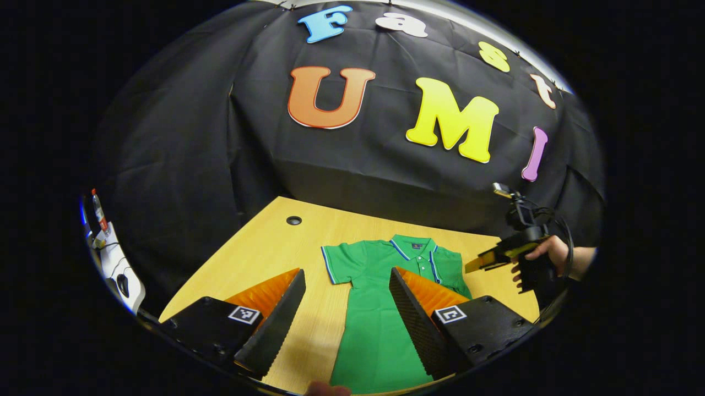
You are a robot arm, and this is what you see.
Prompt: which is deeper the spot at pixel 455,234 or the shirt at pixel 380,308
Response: spot at pixel 455,234

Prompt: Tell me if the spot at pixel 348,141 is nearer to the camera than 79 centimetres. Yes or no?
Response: yes

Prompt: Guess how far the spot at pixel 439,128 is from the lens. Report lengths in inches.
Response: 20.2

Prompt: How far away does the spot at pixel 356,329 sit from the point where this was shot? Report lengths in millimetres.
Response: 246

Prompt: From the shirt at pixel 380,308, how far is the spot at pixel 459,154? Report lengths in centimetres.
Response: 60.5

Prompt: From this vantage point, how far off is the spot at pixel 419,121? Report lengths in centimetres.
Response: 51.8

